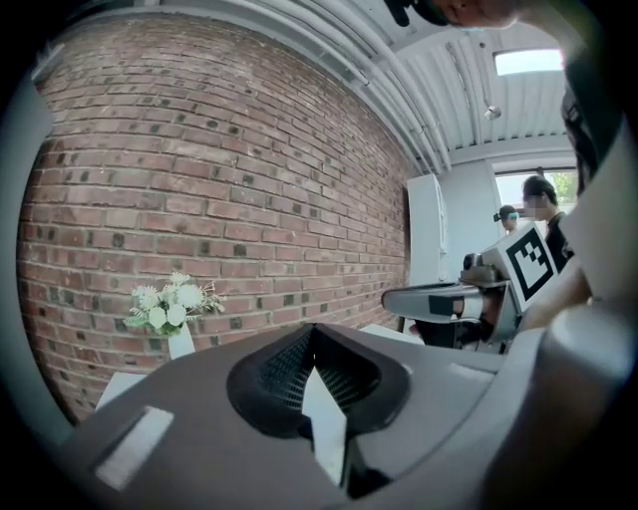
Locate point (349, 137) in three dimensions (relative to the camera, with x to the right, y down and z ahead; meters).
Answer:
(0.200, -0.717, 0.793)

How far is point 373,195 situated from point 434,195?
0.645 m

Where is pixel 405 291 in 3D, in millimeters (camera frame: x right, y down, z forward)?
(97, 43, 150)

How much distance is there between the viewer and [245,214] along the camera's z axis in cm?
44.6

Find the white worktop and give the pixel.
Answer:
[123,383]

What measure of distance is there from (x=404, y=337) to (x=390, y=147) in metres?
1.592

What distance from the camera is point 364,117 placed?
943 millimetres

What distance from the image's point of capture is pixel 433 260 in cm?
105.2

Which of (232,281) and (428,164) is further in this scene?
(428,164)

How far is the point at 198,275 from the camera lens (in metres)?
0.361

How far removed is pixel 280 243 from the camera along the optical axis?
0.526 m

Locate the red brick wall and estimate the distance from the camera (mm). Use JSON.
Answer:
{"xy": [230, 180], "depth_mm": 410}

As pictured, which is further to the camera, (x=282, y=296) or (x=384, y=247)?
(x=384, y=247)

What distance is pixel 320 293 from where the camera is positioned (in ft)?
2.107

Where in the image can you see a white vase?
(180, 342)

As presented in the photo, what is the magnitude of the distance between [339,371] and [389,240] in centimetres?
113.6

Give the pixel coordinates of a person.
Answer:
[547, 214]

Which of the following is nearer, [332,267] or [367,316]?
[332,267]

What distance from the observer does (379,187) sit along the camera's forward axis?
99.3cm

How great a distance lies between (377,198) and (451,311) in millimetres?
994

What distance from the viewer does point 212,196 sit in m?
0.380
